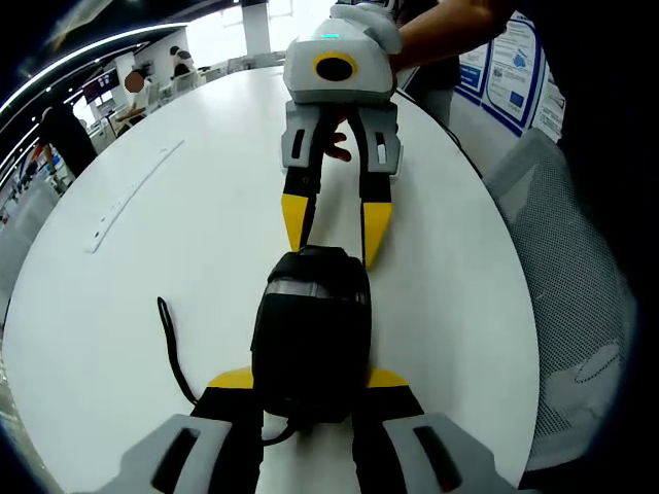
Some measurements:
> How far is pixel (203, 185) from where the picture was taken?
a) 259 mm
b) 390 mm
c) 586 mm
d) 881 mm
a
> What's the as-the-crow-flies distance from pixel (153, 378) to pixel (223, 225)?
a) 246 mm
b) 116 mm
c) 169 mm
c
> Camera distance of pixel (153, 378)?
a) 65 mm
b) 128 mm
c) 251 mm
d) 33 mm
b
> From where the camera sits, does pixel (223, 225) lie nearer than pixel (373, 337)?
a) Yes
b) No
b
